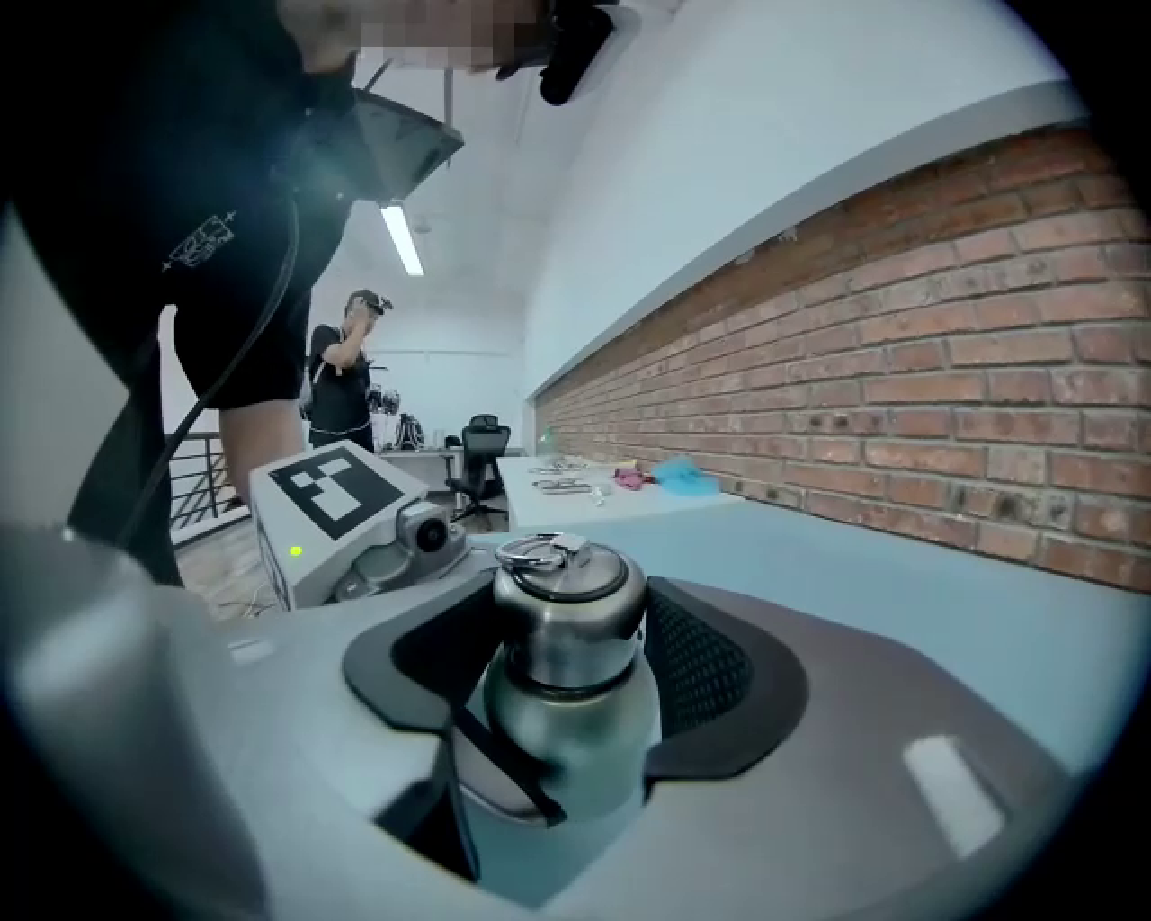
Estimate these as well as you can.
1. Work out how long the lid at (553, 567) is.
Approx. 3.8 cm
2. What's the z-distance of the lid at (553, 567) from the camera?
Approx. 7.9 cm
